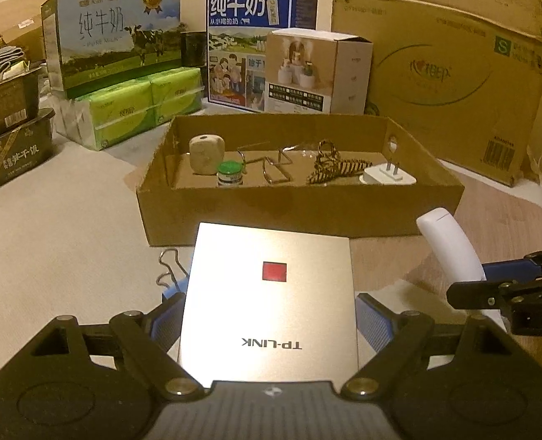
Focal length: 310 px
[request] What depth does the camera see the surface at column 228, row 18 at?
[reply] 53.3 centimetres
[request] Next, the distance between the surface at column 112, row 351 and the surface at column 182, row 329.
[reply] 4.7 centimetres
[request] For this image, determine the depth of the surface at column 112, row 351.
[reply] 8.4 centimetres
